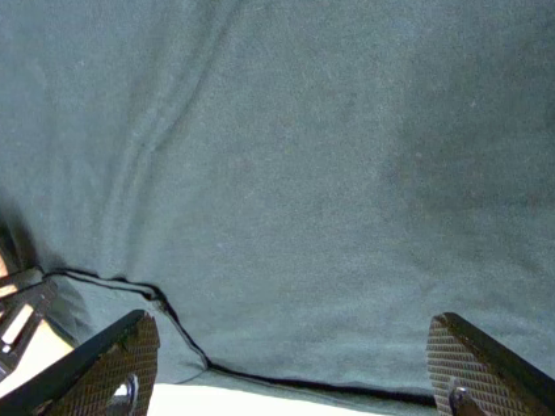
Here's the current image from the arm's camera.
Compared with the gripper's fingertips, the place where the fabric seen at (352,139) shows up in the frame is higher.
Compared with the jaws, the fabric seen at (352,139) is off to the right.
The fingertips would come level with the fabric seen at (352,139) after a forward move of 14 cm.
